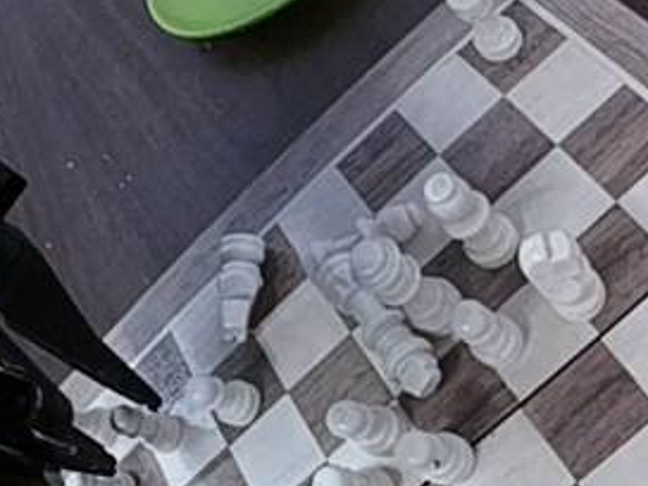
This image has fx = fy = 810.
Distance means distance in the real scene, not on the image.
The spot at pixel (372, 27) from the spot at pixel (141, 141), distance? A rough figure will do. They're about 14 cm apart.
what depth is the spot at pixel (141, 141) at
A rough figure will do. It's 41 cm away.
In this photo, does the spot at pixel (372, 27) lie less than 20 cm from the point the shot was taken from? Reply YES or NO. NO
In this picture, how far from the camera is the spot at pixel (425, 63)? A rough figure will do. About 30 cm from the camera.
